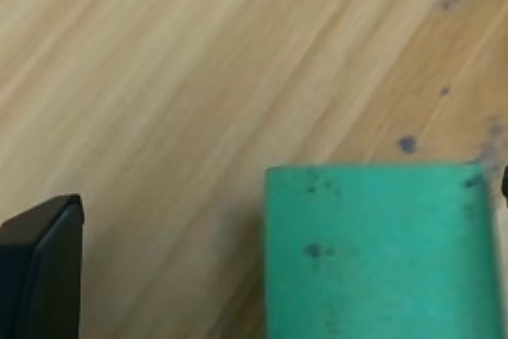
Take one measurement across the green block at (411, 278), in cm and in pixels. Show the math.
Physical size ≈ 3.9 cm
Edge pixels: (267, 282), (499, 277)
Size in pixels = √((499 − 267)² + (282 − 277)²) = 232 px
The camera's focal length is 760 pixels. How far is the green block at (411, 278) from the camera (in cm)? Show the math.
Depth = focal length × physical size / size in pixels = 760 × 3.9 / 232 = 12.8 cm
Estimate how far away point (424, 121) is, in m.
0.183
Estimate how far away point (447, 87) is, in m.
0.186
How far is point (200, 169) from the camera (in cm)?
18.3
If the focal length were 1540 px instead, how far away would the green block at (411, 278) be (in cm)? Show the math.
Depth = focal length × physical size / size in pixels = 1540 × 3.9 / 232 = 25.9 cm
